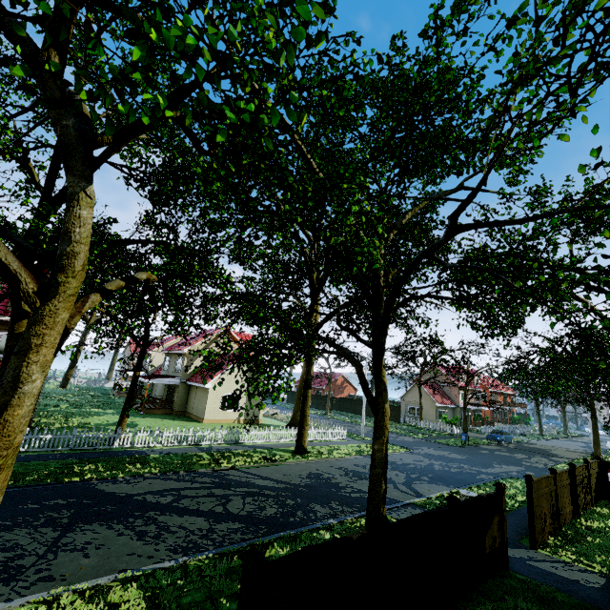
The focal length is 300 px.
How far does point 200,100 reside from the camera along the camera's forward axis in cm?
275

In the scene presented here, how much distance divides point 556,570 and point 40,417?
29.0m

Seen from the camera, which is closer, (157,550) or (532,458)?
(157,550)

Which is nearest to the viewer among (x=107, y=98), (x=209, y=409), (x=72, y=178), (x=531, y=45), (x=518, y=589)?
(x=107, y=98)

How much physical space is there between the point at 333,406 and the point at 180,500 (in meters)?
44.0

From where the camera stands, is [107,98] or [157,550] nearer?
[107,98]

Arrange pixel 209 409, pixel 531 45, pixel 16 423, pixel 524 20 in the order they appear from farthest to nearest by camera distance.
pixel 209 409 > pixel 16 423 > pixel 531 45 > pixel 524 20

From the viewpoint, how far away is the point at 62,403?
29.1 metres

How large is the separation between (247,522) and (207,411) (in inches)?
732

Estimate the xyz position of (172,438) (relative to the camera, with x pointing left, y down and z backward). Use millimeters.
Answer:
(8072, 8130, -18516)

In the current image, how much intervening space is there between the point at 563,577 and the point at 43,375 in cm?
1371

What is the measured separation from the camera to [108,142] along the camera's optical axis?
5.82m

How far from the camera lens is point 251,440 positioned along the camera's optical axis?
2164cm

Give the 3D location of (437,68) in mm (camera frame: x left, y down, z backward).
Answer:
(-3556, -6334, -8156)

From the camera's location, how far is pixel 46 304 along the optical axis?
200 inches

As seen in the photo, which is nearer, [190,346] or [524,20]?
[524,20]

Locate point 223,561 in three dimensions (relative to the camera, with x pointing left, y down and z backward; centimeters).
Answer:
(207, 651, -773)

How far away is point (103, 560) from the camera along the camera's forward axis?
7496 mm

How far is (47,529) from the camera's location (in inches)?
337

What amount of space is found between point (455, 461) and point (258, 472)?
1613cm

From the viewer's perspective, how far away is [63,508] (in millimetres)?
9836

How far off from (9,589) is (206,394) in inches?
861

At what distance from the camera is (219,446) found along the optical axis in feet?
64.6
